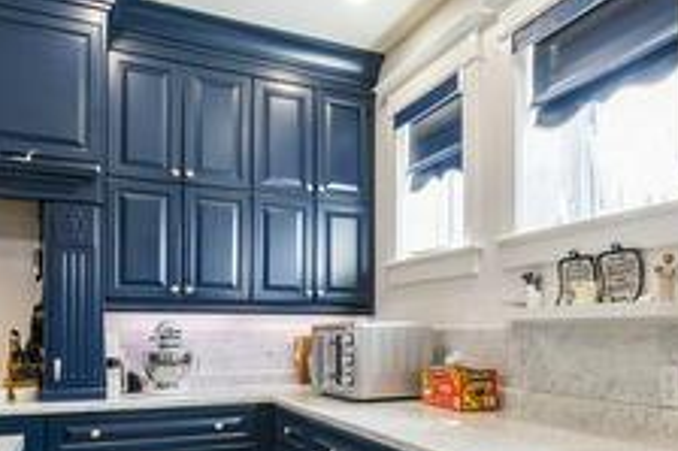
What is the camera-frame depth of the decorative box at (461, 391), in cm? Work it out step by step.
Edge pixels: (420, 389), (502, 389)
Physical size across the view ~ 32.3 cm
Size in the image = 502 - 420 = 82 px
Focal length ~ 640 px
Depth = focal length * physical size / size in the image = 640 * 32.3 / 82 = 252.1 cm
